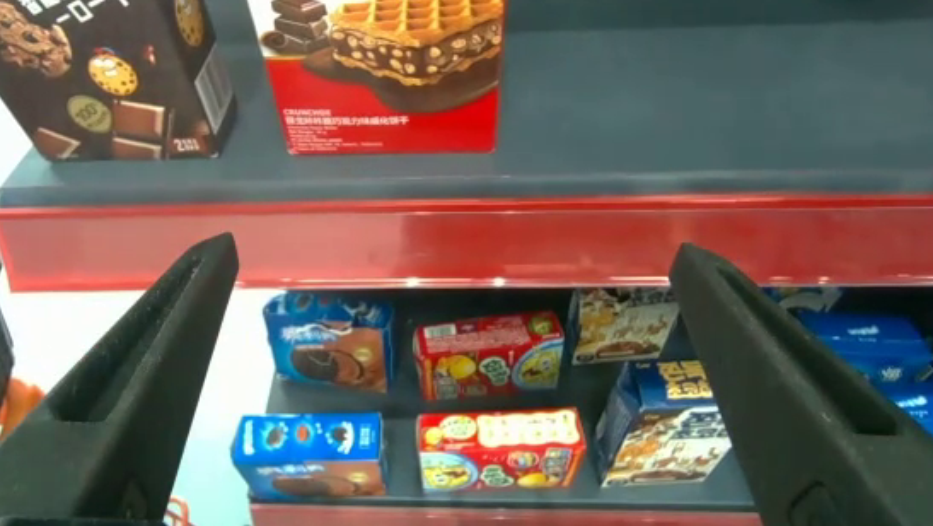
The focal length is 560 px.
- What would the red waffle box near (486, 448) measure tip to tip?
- 5.7 inches
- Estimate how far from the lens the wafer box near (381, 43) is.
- 8.6 inches
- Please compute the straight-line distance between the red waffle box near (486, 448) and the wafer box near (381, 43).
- 14.6 inches
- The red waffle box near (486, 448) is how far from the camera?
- 19.4 inches
